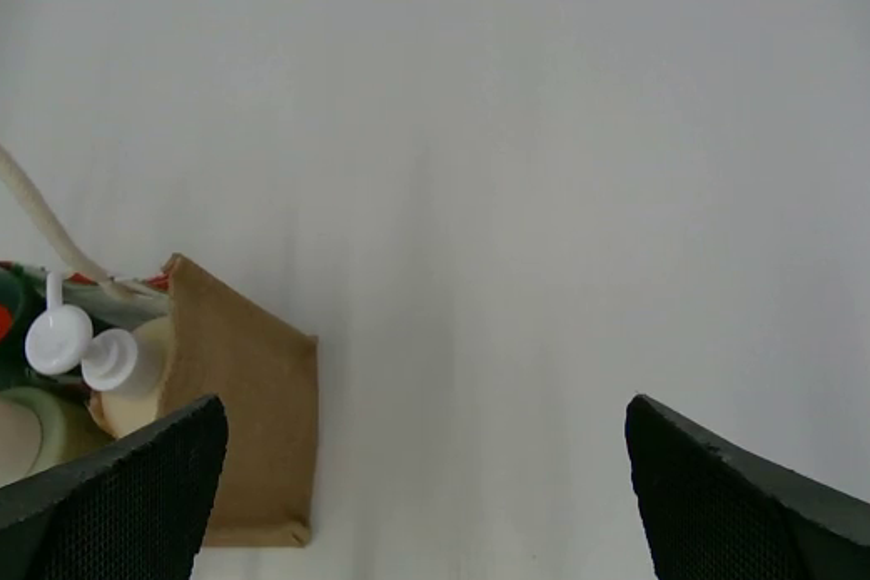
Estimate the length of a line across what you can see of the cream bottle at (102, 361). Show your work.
True size: about 6.1 cm
Endpoints: (29, 333), (161, 385)
Apparent size = sqrt((161 - 29)^2 + (385 - 333)^2) = 142 px
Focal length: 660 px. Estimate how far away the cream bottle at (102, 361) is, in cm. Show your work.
Depth = focal length * true size / apparent size = 660 * 6.1 / 142 = 28.4 cm
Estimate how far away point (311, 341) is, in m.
0.449
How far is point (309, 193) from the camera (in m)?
0.502
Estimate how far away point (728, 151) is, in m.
0.434
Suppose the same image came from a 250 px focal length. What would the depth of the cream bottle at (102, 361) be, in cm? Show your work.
Depth = focal length * true size / apparent size = 250 * 6.1 / 142 = 10.7 cm
